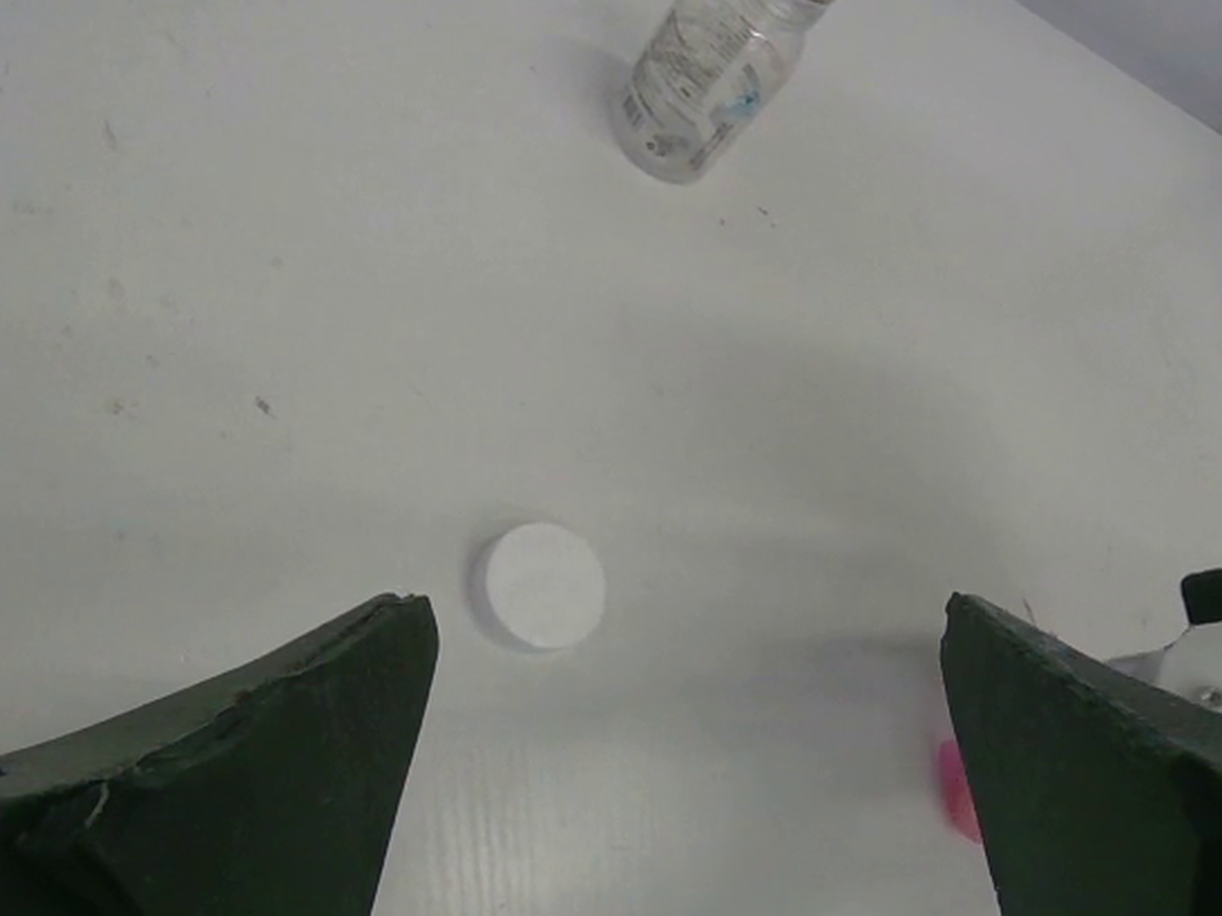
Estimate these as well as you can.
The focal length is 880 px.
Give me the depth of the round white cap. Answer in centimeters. 25.8 centimeters
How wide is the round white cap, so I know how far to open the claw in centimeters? 4.1 centimeters
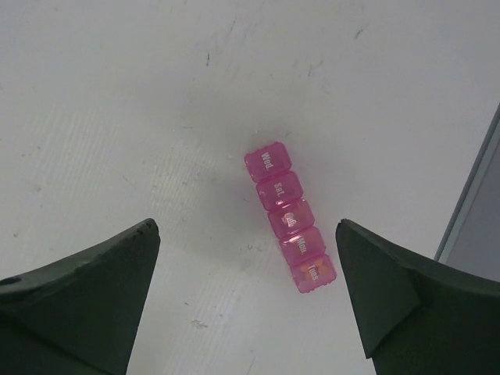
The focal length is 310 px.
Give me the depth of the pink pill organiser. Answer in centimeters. 28.1 centimeters
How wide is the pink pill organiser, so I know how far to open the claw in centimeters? 4.0 centimeters
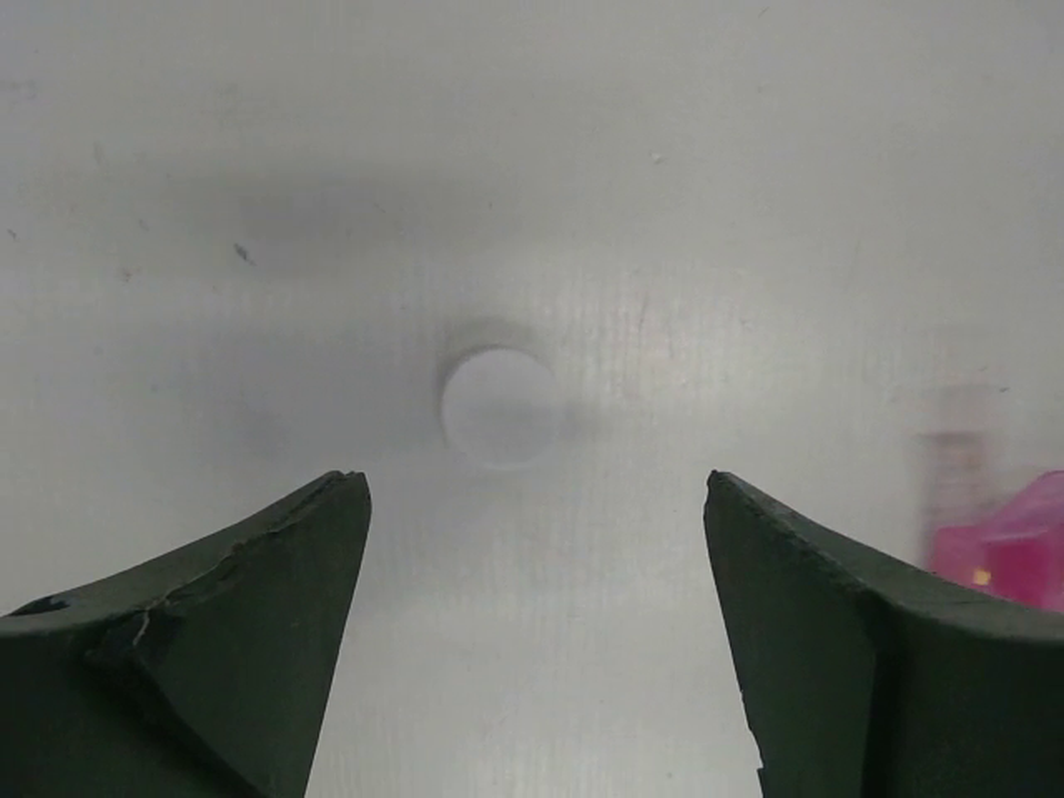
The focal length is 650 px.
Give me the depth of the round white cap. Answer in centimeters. 20.7 centimeters
